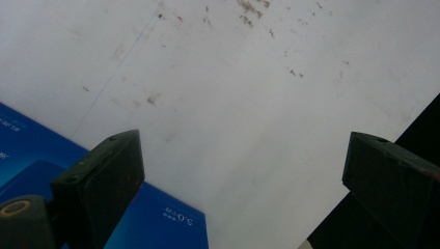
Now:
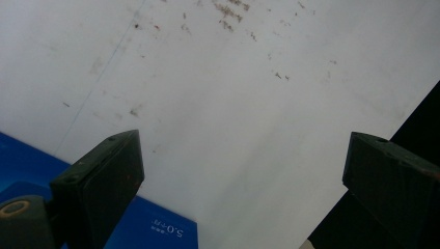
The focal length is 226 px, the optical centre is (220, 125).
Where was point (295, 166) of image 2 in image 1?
[302, 163]
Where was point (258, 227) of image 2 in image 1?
[263, 221]
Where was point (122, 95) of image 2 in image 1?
[141, 83]
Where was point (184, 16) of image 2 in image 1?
[206, 9]
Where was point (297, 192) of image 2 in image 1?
[302, 189]
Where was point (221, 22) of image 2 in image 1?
[242, 17]
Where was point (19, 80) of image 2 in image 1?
[42, 62]
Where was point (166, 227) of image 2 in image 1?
[177, 215]
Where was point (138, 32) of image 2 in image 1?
[161, 22]
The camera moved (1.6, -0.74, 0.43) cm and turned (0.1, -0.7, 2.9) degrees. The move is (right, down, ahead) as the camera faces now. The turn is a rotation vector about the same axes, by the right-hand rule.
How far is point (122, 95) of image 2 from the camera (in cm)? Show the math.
Same point in image 1: (141, 83)
Lens distortion: small
Corrected for the turn = (141, 83) rotated by (-0.1, 0.7, -2.9) degrees = (142, 88)
Shift in x = 142 − 122 = 20 px
Pixels from centre = 142 − 220 = -78 px
Depth = (focal length × move right − pixels from centre × move ahead) ÷ shift = (226 × 1.6 − (-78) × 0.43) ÷ 20 = (361.6 − (-33.54)) ÷ 20 = 395.14 ÷ 20 = 19.8 cm
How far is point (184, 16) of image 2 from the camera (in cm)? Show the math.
Same point in image 1: (206, 9)
Lens distortion: small
Corrected for the turn = (206, 9) rotated by (-0.1, 0.7, -2.9) degrees = (203, 10)
Shift in x = 203 − 184 = 19 px
Pixels from centre = 203 − 220 = -17 px
Depth = (focal length × move right − pixels from centre × move ahead) ÷ shift = (226 × 1.6 − (-17) × 0.43) ÷ 19 = (361.6 − (-7.31)) ÷ 19 = 368.91 ÷ 19 = 19.4 cm
